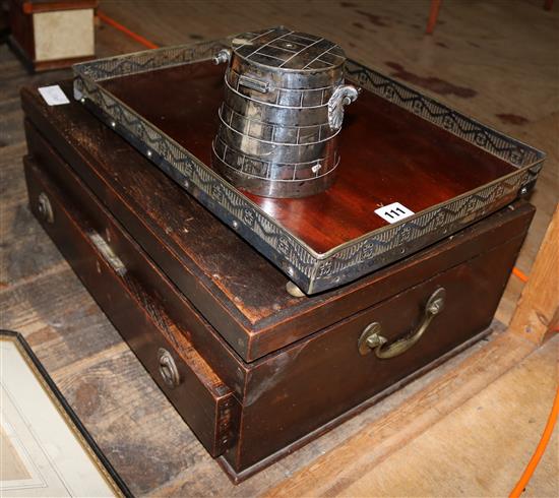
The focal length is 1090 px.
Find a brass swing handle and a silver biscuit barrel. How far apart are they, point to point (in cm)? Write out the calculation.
Brass swing handle: at (404, 343), depth ≈ 114.4 cm
Silver biscuit barrel: at (282, 113), depth ≈ 104.3 cm
Difference in the image plane ≈ 26.1 cm
Depth difference = 114.4 - 104.3 = 10.1 cm
Total distance = √(difference in the image plane² + depth difference²) = √(26.1² + 10.1²) = 28.0 cm
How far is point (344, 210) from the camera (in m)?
1.099
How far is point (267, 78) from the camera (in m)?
1.032
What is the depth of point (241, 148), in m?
1.082
